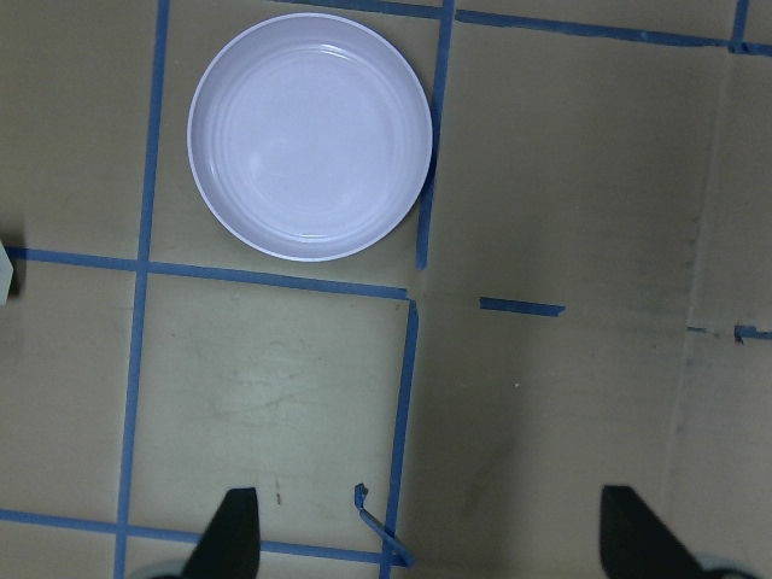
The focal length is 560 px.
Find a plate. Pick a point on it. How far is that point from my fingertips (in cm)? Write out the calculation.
Where the fingertips would meet: at (432, 492), depth ≈ 16.0 cm
Plate: at (309, 121), depth ≈ 47.5 cm
Ahead = object depth − fingertip depth = 47.5 − 16.0 = 31.5 cm
Right of the fingertips ≈ -8.1 cm
Down from the fingertips ≈ -20.1 cm
Total distance = √(ahead² + right² + down²) = √(31.5² + (-8.1)² + (-20.1)²) = 38.2 cm
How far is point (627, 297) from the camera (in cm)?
49.0
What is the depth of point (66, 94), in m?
0.48
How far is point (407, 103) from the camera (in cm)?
46.4
